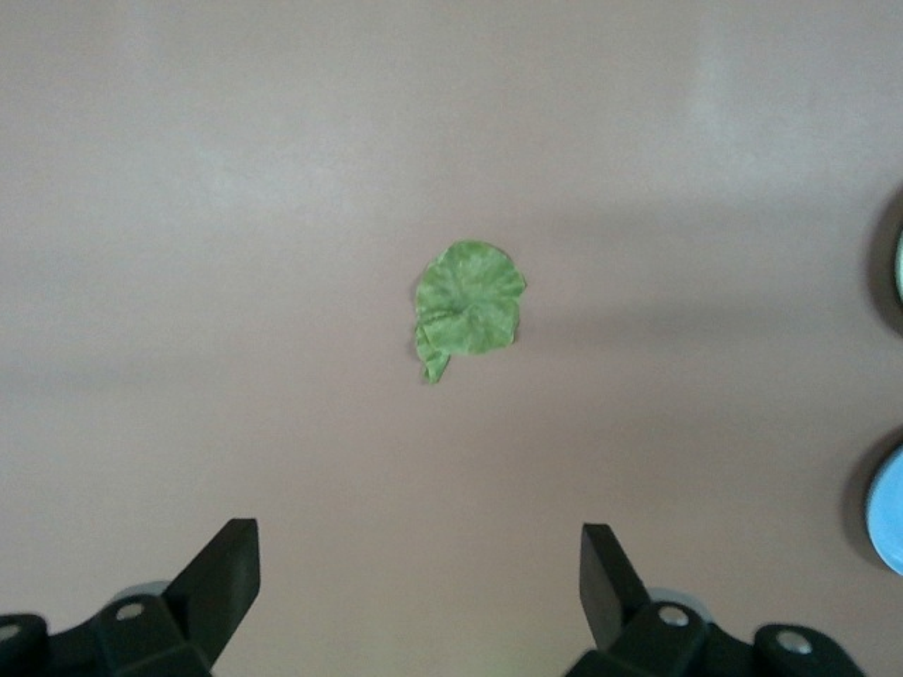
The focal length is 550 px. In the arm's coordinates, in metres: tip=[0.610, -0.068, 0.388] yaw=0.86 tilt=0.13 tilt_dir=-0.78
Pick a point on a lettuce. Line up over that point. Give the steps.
Lettuce: pixel (467, 308)
Going straight down, the gripper lands at: (448, 320)
Gap right in the picture ~ 0.019 m
Gap up in the picture ~ 0.013 m
Picture right, in the arm's axes = (cos(yaw), sin(yaw)) = (cos(0.86), sin(0.86)) = (0.652, 0.758)
Picture up, in the arm's axes = (-sin(yaw), cos(yaw)) = (-0.758, 0.652)
Move = gap right * picture right + gap up * picture up = 0.019 * (0.652, 0.758) + 0.013 * (-0.758, 0.652) = (0.003, 0.023) m
New position = tip + move = (0.610, -0.068) + (0.003, 0.023) = (0.613, -0.045) m
Distance to move = sqrt(0.003**2 + 0.023**2) = 0.023 m
Already lined up (within 0.02 m)? 0.023 >= 0.02, so no
